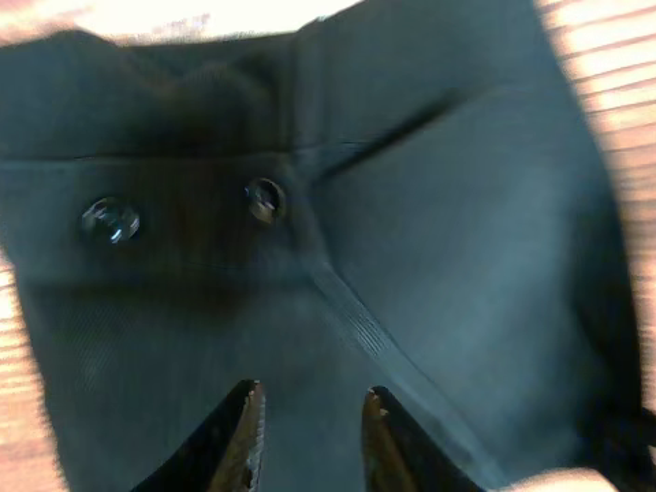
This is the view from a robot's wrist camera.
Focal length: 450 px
I need to line up with the black cloth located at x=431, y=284. How far sideways (m)?

0.048m to the right.

Along the gripper's pointing direction, how far is the fingertip plane from the black cloth (m)?

About 0.087m.

